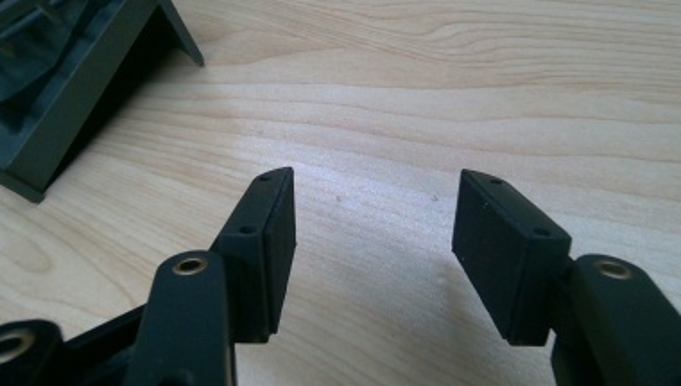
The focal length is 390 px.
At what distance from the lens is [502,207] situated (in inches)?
3.20

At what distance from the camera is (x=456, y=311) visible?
0.115 meters

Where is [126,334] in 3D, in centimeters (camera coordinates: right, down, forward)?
(-3.6, 2.4, 6.7)

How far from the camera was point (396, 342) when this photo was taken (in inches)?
4.47

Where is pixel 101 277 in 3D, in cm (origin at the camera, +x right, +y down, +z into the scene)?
(-8.5, 3.0, 13.9)

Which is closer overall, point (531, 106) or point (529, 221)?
point (529, 221)

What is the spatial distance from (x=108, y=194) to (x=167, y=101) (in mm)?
49

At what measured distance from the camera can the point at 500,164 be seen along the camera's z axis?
0.444ft

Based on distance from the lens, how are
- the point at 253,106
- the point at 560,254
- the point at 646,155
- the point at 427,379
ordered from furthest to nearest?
the point at 253,106, the point at 646,155, the point at 427,379, the point at 560,254

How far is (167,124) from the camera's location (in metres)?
0.169

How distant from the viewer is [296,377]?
11.3cm

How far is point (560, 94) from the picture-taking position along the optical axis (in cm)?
14.5

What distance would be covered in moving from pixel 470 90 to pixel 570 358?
11.0 cm

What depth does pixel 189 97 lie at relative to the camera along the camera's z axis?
6.90 inches

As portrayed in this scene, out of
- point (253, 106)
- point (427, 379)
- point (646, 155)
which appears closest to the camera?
point (427, 379)

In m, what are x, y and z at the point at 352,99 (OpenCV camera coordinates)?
(0.005, -0.038, 0.159)

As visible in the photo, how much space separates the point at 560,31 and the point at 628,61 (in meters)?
0.029

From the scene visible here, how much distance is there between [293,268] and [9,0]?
120mm

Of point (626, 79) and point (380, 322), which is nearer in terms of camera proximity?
point (380, 322)

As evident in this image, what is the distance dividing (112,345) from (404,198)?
95 mm

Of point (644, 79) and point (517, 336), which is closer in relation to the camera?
point (517, 336)

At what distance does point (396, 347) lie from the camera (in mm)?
113

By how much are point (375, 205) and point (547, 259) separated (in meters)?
0.069
